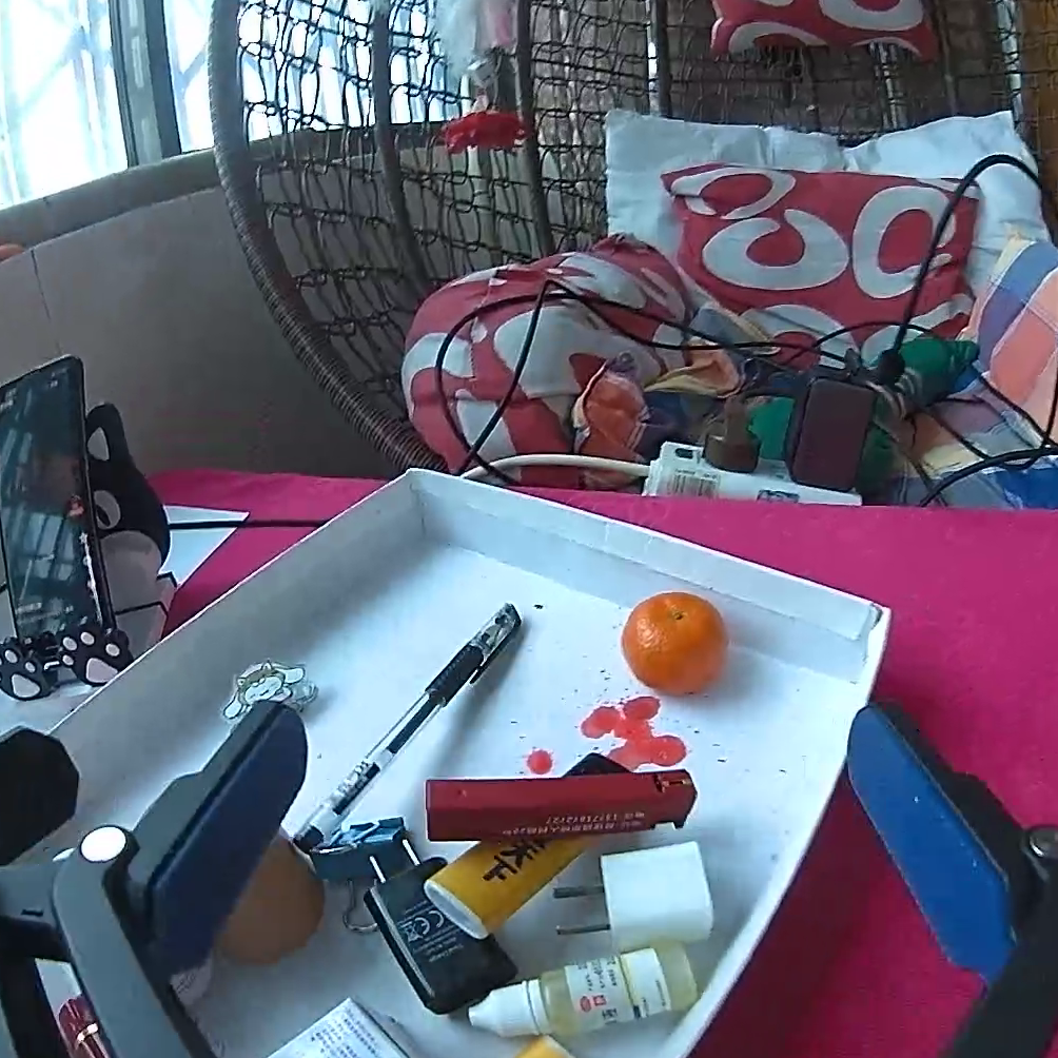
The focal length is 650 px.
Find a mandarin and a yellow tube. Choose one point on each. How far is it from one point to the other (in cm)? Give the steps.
Mandarin: pixel (676, 643), depth ≈ 23.4 cm
Yellow tube: pixel (510, 873), depth ≈ 16.2 cm
Gap across the image ≈ 7.6 cm
Depth gap = 23.4 − 16.2 = 7.2 cm
Total distance = √(gap across the image² + depth gap²) = √(7.6² + 7.2²) = 10.5 cm
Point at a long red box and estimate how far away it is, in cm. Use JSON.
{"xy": [560, 806], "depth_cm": 16.9}
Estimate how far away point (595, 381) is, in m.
0.427
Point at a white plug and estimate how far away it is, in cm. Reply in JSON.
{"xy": [654, 894], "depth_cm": 15.5}
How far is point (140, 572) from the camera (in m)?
0.305
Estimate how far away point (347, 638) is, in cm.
29.5
